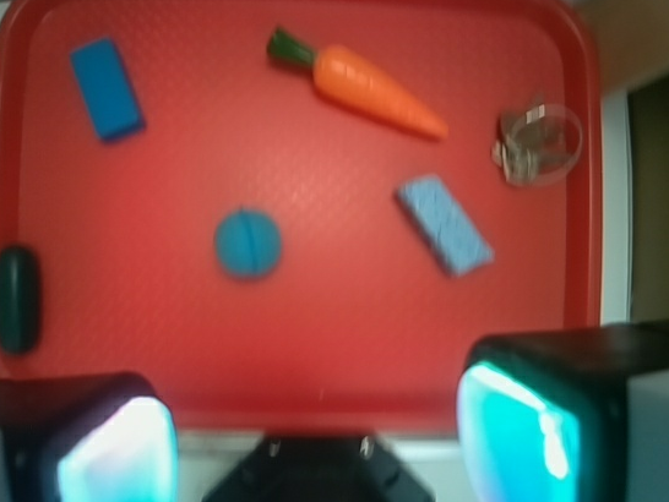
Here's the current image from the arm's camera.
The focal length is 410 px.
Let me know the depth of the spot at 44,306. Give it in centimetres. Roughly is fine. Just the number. 24
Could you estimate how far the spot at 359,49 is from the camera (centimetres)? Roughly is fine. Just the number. 27
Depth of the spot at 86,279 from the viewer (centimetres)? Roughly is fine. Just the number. 25
